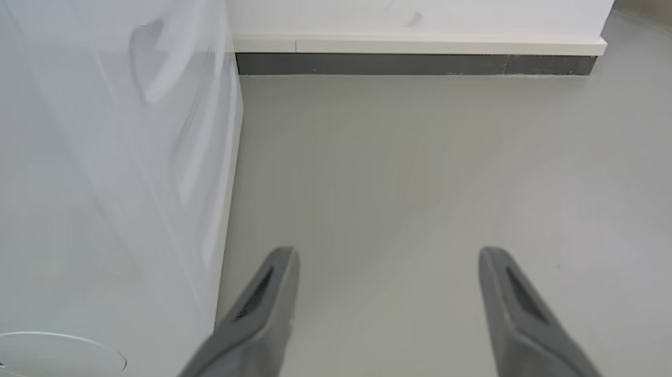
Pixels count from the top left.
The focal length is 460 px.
Q: camera to the dark skirting near (420, 64) distance pls
(Unit: millimetres)
A: 887 mm
Q: For my depth test, please say which of point (526, 27) and point (63, 316) is the farther object.
A: point (526, 27)
Q: Say which is more distant from the camera: point (60, 165) or point (196, 249).
A: point (196, 249)
Q: Verify: point (347, 362) has smaller depth from the camera than point (109, 54).
A: no
Q: What's the distance from my viewpoint to point (6, 18)? (Unit: millimetres)
A: 195 mm
Q: The dark skirting near (420, 64) from point (60, 165), distance? (Unit: millimetres)
A: 743 mm
